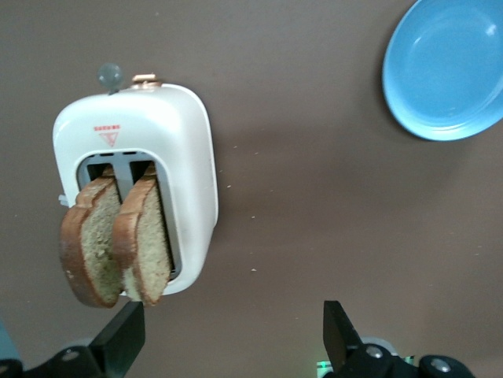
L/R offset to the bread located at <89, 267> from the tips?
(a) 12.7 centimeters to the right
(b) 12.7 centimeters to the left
(b)
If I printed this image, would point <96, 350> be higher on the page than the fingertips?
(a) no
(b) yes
(a)
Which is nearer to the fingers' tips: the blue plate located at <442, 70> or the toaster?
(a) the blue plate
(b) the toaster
(b)
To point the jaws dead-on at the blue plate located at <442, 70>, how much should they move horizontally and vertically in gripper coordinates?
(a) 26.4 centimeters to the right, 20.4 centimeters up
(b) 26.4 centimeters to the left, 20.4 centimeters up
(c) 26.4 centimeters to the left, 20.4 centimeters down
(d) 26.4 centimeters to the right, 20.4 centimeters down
(a)
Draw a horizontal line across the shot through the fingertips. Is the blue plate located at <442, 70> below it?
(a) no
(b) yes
(a)
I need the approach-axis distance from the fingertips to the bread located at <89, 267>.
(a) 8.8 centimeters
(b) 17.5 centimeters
(a)
